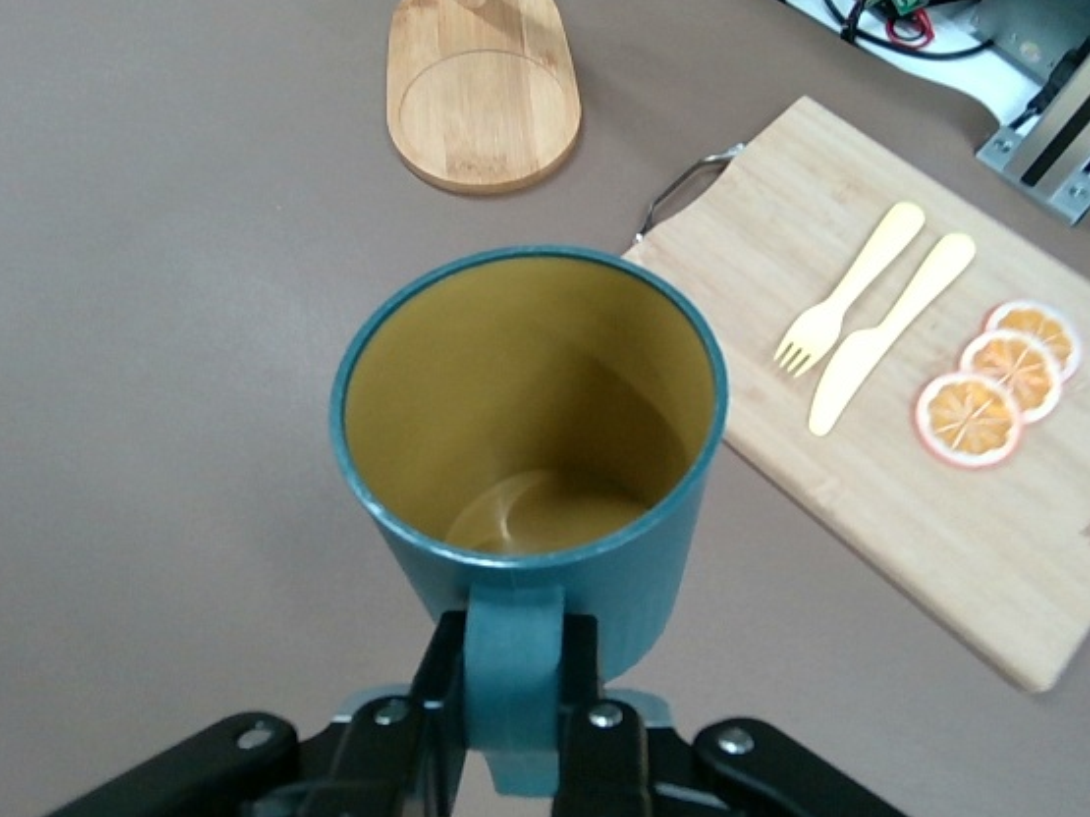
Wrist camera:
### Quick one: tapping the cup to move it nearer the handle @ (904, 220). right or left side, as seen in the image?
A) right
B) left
B

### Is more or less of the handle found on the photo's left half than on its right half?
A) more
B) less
B

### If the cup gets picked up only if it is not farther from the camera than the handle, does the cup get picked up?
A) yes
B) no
A

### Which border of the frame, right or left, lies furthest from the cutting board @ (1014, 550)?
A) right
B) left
B

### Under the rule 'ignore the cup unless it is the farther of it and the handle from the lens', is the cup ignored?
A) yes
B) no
A

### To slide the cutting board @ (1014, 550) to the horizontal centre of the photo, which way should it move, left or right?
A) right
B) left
B

